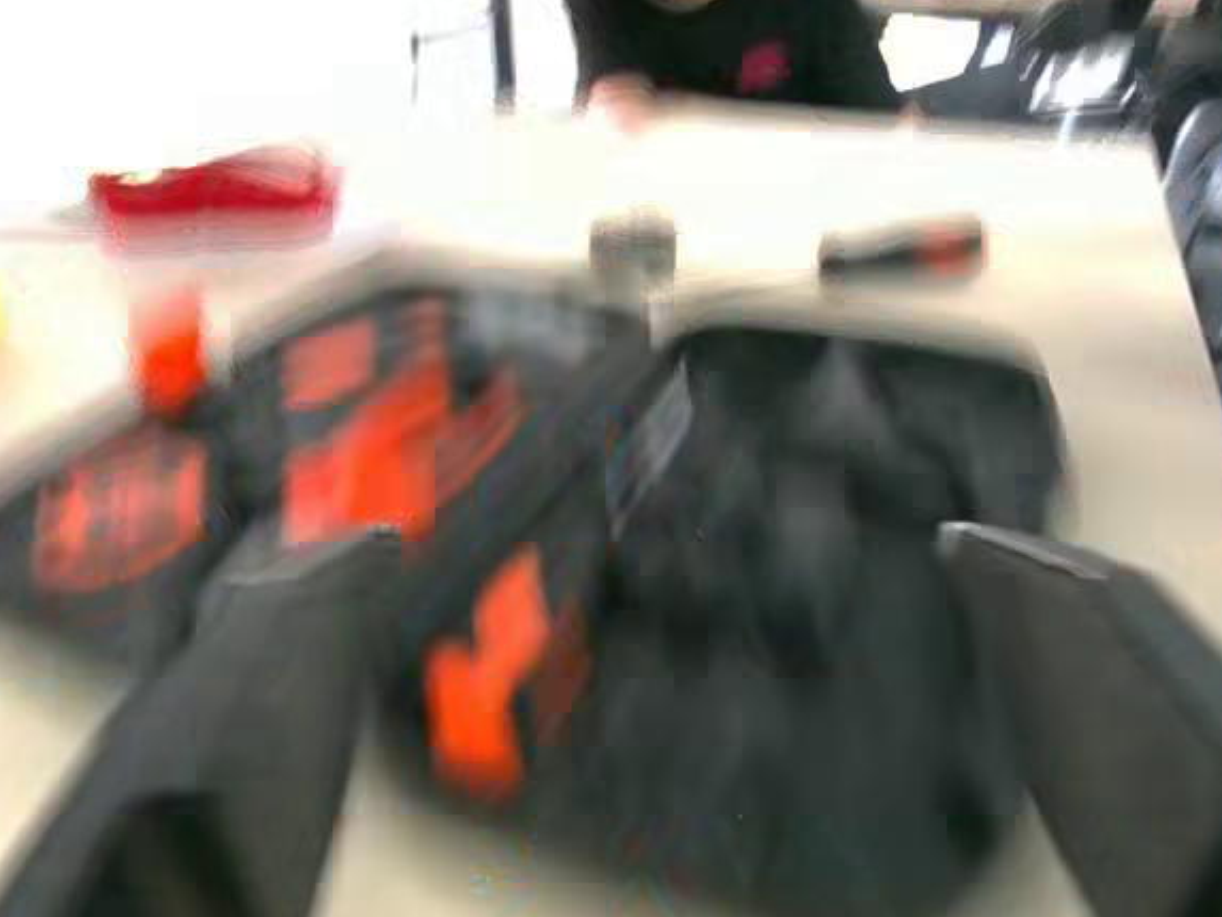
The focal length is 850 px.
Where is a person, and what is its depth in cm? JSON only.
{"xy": [734, 50], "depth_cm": 89.8}
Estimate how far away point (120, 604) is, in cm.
21.7
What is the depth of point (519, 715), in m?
0.184
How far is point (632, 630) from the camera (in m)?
0.213
